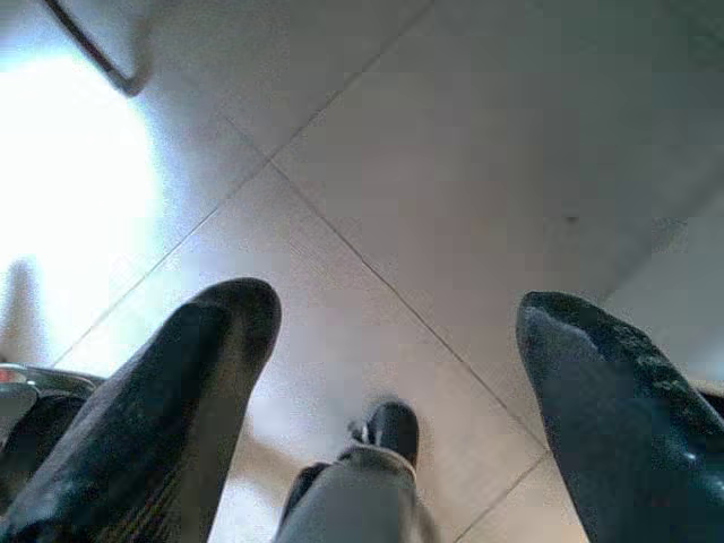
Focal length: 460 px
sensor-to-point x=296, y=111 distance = 0.675 m
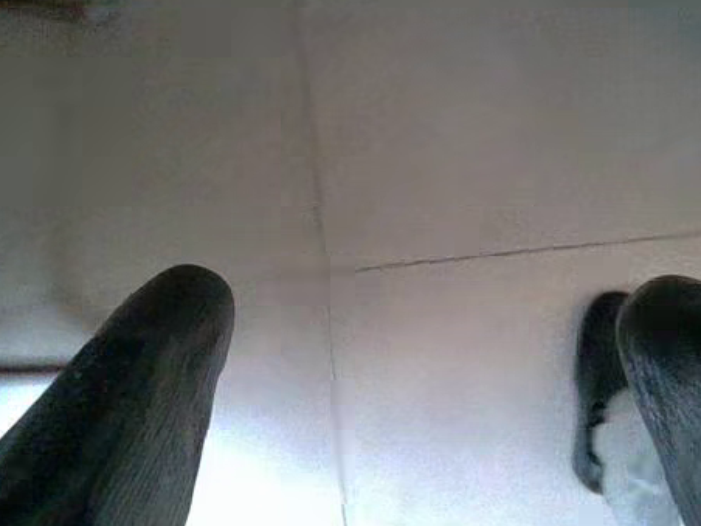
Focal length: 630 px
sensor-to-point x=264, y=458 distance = 0.683 m
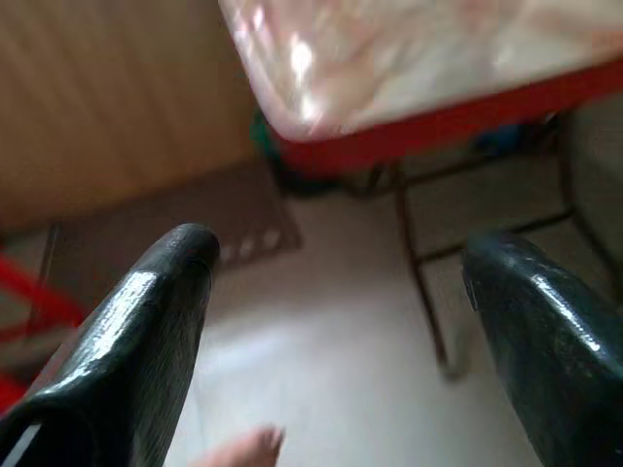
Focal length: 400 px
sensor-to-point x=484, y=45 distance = 0.188 m
